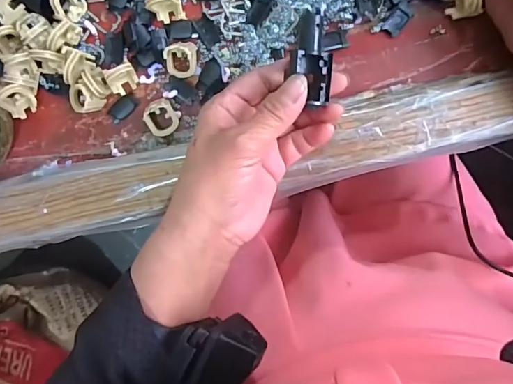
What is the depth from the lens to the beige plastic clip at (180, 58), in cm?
31.0
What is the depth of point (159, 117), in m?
0.30
